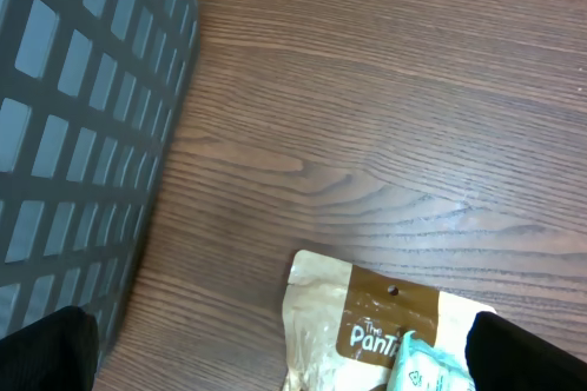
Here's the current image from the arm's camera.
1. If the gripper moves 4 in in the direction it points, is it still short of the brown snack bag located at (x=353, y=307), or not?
yes
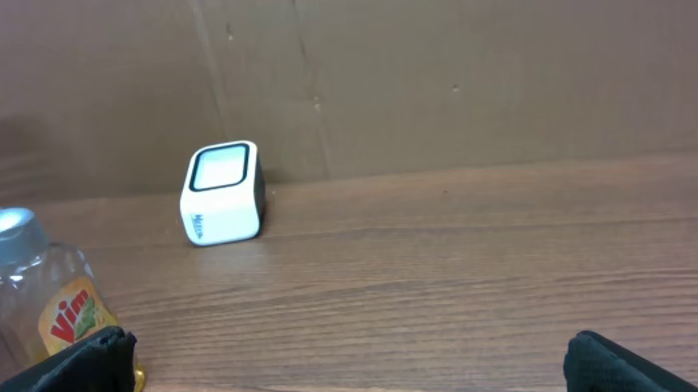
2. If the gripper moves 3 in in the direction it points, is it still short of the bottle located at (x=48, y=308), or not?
yes
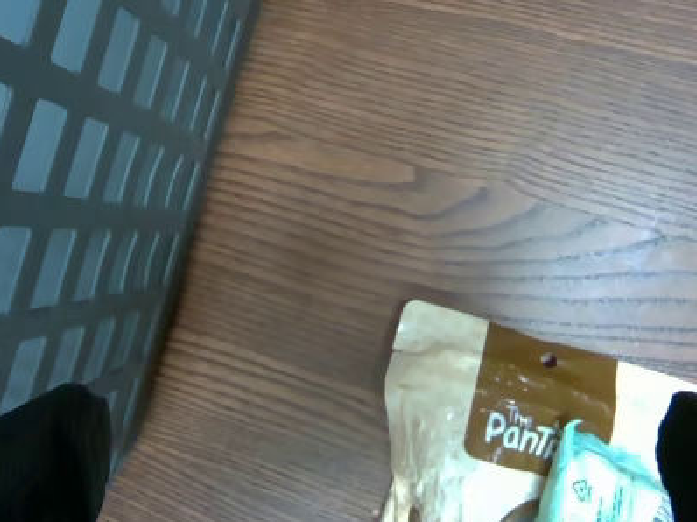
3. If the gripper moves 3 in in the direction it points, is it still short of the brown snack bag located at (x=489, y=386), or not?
yes
